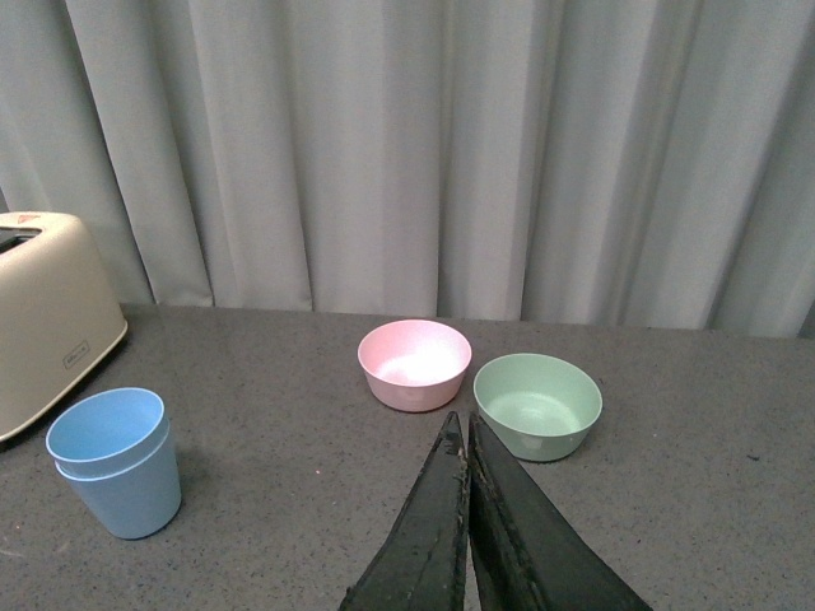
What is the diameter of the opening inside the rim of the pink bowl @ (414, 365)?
0.114 m
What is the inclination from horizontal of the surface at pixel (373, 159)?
86°
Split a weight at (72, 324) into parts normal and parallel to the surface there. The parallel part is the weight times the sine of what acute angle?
87°
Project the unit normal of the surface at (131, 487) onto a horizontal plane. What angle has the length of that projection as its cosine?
7°
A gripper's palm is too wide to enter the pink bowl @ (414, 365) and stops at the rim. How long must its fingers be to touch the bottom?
0.044 m
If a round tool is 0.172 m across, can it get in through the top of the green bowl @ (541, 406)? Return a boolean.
False
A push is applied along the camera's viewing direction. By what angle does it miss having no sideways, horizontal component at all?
60°
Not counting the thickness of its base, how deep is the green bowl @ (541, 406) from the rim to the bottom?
0.046 m
